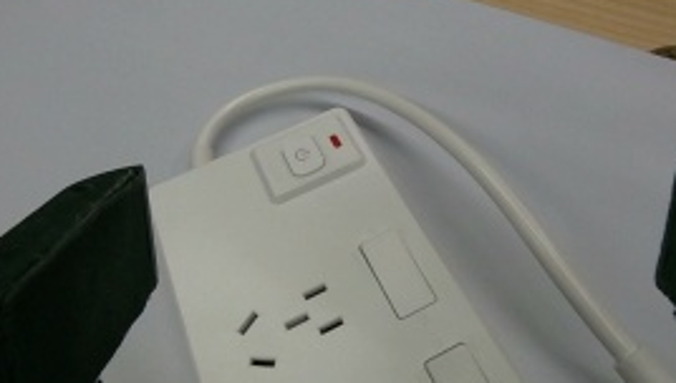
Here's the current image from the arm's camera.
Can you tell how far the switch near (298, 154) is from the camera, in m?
~0.210 meters
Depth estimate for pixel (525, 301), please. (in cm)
~19.6 centimeters
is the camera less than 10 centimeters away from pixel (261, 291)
No
